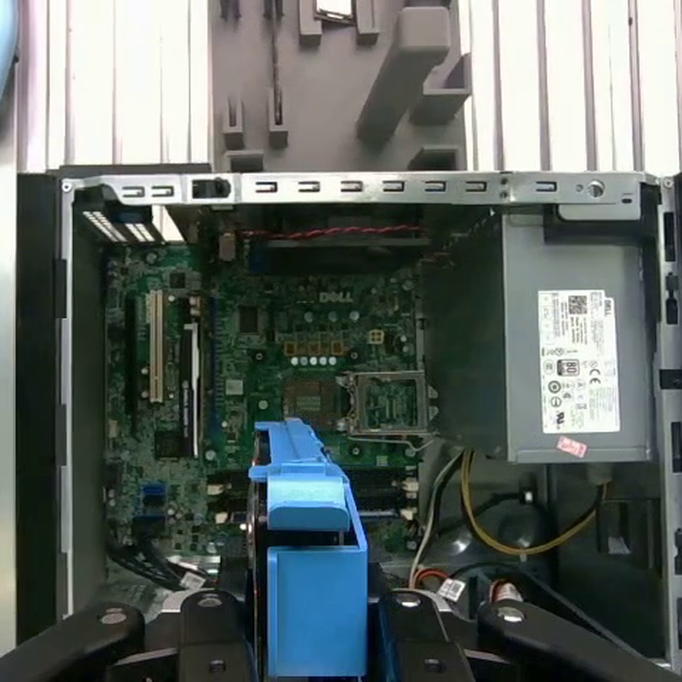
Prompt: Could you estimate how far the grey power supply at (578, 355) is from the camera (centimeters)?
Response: 30.4 cm

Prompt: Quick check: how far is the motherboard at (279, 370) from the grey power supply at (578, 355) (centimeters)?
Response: 21.1 cm

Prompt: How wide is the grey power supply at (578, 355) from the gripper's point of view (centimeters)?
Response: 15.2 cm

